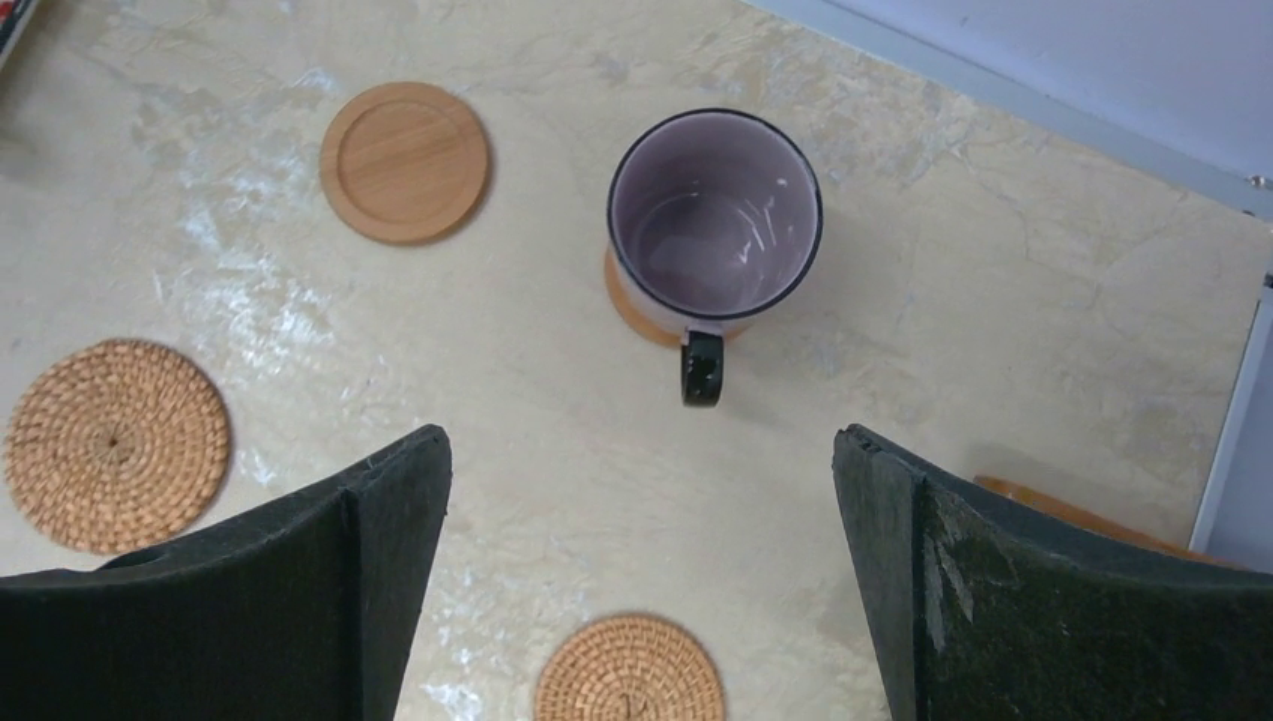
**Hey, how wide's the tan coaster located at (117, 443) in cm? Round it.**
Approximately 11 centimeters.

